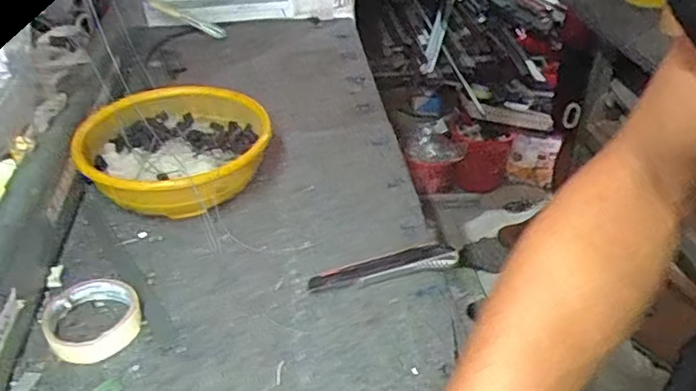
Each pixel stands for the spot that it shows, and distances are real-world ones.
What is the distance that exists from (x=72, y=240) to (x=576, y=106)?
1300 millimetres

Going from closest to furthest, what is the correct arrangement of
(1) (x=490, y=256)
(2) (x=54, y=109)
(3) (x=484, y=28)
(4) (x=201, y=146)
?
(2) (x=54, y=109)
(4) (x=201, y=146)
(1) (x=490, y=256)
(3) (x=484, y=28)

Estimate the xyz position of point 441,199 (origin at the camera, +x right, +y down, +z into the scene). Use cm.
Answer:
(33.5, 1.6, 215.9)

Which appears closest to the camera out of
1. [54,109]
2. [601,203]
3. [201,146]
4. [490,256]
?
[601,203]

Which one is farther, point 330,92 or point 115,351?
point 330,92

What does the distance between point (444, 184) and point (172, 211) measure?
1606 mm

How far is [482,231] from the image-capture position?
86.09 inches

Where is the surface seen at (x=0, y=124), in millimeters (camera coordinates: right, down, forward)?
(-354, -72, 615)

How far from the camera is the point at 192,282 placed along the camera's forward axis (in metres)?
0.615

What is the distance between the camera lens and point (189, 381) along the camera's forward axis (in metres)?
0.527

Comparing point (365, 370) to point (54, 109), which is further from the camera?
point (54, 109)

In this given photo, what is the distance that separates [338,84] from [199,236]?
0.408 meters

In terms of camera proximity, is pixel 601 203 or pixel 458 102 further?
pixel 458 102

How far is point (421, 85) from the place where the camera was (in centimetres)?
232.7

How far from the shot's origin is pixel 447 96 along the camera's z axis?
243.2 centimetres

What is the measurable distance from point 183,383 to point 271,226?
22.1 centimetres

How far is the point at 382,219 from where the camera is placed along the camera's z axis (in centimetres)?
71.8

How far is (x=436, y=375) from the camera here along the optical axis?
540 mm

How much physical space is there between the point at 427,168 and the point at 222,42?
1223 mm

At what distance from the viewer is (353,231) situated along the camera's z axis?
2.278ft

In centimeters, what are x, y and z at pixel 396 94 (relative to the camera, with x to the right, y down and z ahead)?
(18.2, -37.9, 226.0)

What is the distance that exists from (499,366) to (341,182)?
1.545ft

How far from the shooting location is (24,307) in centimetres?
54.2
